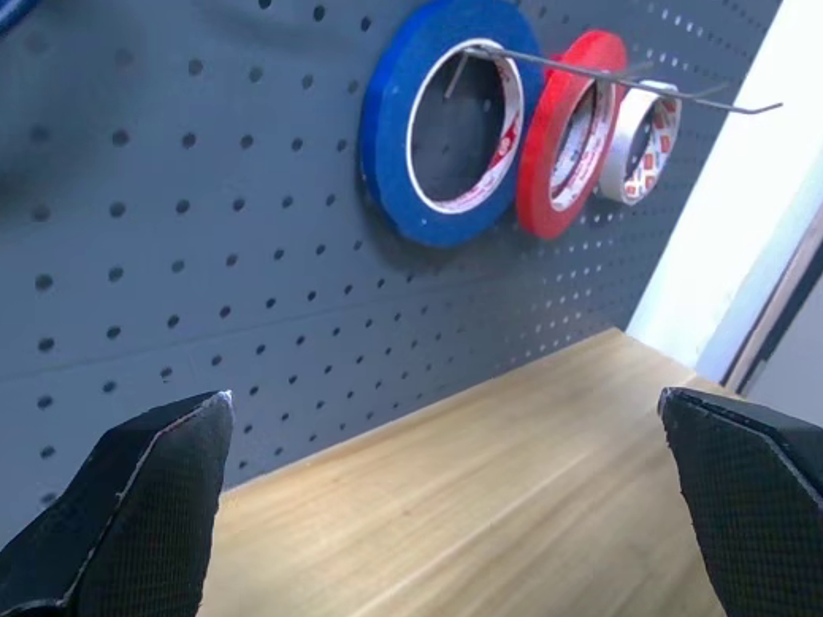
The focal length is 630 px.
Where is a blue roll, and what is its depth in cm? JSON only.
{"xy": [457, 21], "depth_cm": 25.6}
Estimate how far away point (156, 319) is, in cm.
24.6
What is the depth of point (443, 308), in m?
0.391
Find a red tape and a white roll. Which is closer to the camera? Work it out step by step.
Red tape: pixel (573, 157), depth ≈ 37.2 cm
White roll: pixel (625, 187), depth ≈ 42.2 cm
Depths: 37.2 < 42.2
Closer: red tape
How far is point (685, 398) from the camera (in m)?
0.101
